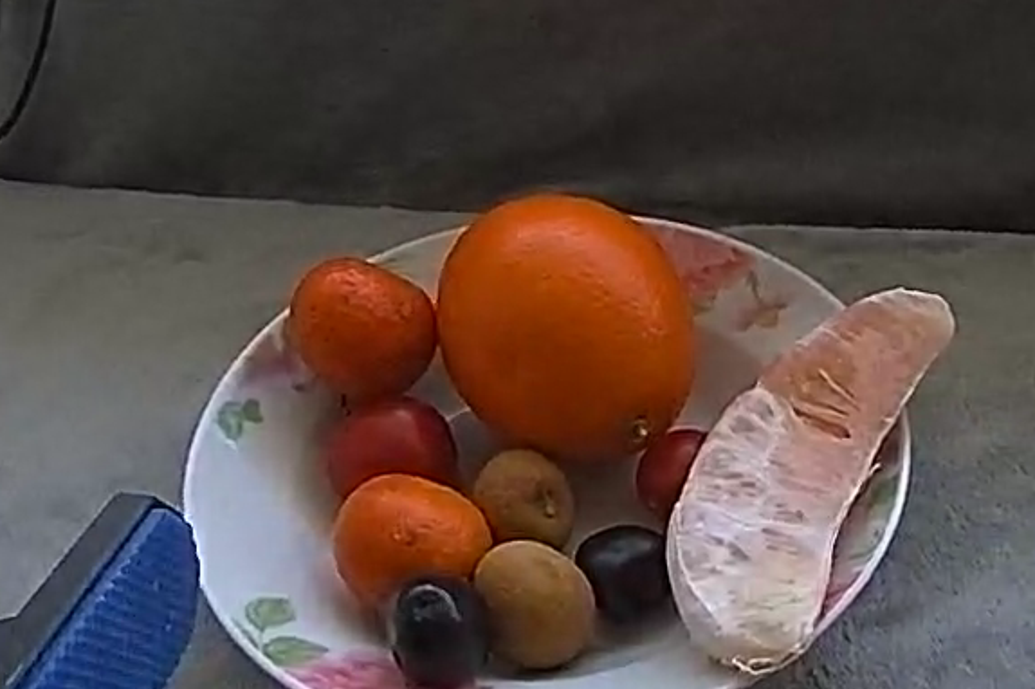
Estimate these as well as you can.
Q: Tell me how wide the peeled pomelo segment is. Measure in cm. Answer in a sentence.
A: My estimate is 3.6 centimetres.
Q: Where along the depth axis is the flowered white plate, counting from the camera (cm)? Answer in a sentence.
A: It's roughly 26.4 centimetres from the lens.
